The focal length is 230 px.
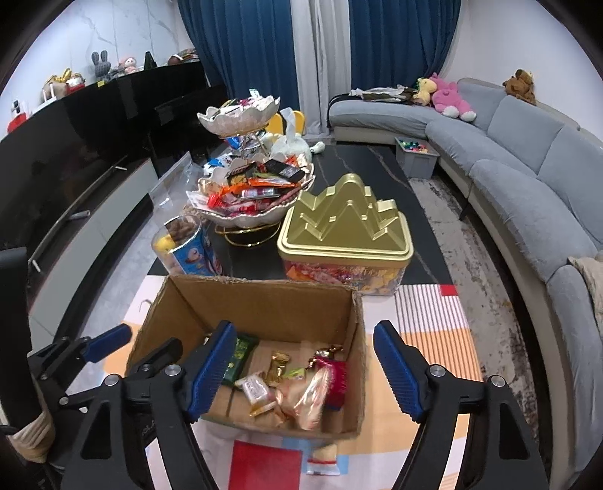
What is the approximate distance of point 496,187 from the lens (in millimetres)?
708

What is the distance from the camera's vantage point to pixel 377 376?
0.988 ft

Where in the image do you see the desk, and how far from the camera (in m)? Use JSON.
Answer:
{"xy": [377, 166], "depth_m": 0.752}

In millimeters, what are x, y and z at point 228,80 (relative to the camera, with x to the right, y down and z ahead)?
(-818, -1925, 1841)

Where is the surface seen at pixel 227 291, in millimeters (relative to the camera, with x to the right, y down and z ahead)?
(-93, 38, 266)

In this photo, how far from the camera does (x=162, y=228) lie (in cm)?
36.5

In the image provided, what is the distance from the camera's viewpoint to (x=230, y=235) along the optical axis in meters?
0.537

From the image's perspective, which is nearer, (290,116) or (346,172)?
(290,116)

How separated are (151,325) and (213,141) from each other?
6.894 ft

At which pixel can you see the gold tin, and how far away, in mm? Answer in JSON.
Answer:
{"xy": [345, 222], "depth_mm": 319}

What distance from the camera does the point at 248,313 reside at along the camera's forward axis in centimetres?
29.4

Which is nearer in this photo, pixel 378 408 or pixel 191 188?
pixel 378 408

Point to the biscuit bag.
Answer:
(307, 395)

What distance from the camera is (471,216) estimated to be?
1.134 meters

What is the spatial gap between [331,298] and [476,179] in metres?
1.099

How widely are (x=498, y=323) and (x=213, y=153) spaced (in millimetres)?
2364

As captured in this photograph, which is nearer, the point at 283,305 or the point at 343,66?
the point at 283,305

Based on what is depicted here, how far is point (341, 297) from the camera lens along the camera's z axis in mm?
247

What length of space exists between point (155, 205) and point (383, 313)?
52.4 centimetres

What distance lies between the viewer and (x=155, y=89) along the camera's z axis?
123.6 cm
